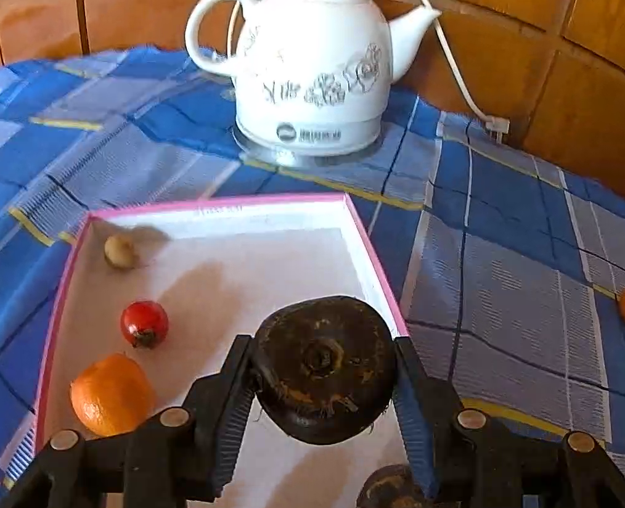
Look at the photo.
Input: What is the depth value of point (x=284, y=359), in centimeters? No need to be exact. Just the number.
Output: 10
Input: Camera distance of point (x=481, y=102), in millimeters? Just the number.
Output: 434
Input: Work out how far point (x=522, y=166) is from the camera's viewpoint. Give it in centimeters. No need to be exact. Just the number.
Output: 40
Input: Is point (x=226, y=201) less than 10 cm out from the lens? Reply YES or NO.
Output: NO
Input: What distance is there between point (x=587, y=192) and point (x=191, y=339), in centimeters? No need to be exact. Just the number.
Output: 47
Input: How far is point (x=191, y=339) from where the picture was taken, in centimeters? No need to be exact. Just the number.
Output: 21
